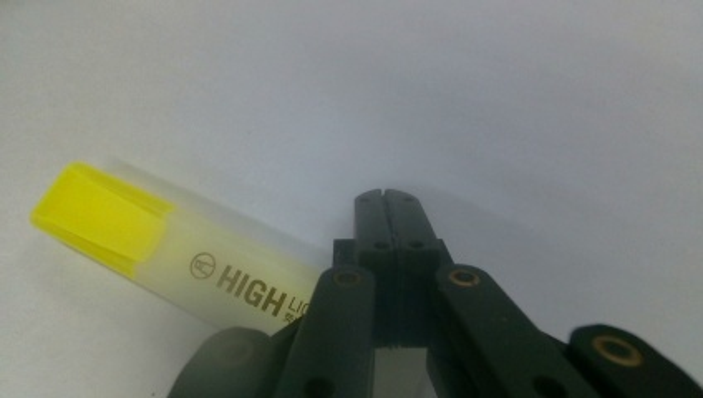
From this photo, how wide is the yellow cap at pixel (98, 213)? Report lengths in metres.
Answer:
Around 0.022 m across.
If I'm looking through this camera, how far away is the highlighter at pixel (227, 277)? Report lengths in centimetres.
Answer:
Estimated at 10.2 cm.
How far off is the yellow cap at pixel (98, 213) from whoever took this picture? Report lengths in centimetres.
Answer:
Looks like 10.4 cm.
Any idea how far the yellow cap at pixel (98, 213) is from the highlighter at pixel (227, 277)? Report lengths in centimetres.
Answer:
roughly 4.3 cm
